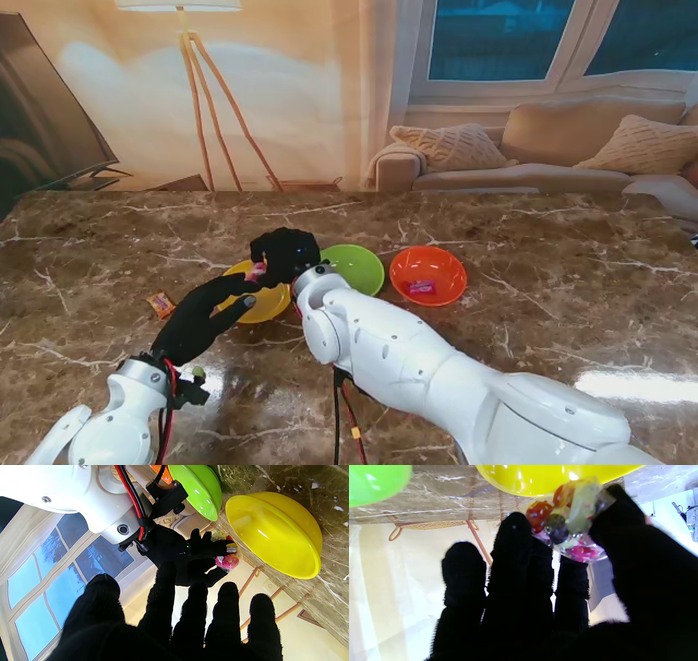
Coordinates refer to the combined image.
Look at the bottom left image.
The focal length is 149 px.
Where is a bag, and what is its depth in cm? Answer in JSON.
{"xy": [230, 562], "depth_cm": 20.0}
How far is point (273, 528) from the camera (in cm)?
22.8
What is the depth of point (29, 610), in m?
0.689
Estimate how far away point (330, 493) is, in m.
0.140
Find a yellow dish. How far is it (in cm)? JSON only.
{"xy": [275, 533], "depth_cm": 23.0}
